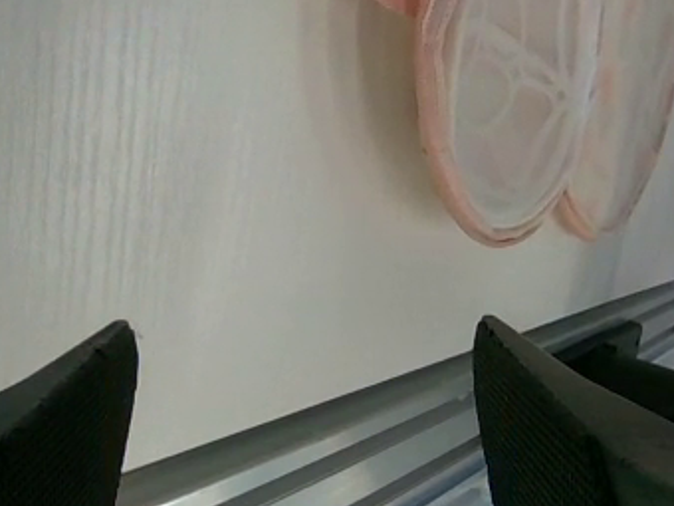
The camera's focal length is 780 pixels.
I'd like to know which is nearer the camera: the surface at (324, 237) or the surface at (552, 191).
Closer: the surface at (324, 237)
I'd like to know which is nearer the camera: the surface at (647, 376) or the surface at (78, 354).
Closer: the surface at (78, 354)
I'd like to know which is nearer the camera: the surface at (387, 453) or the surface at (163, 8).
Closer: the surface at (163, 8)
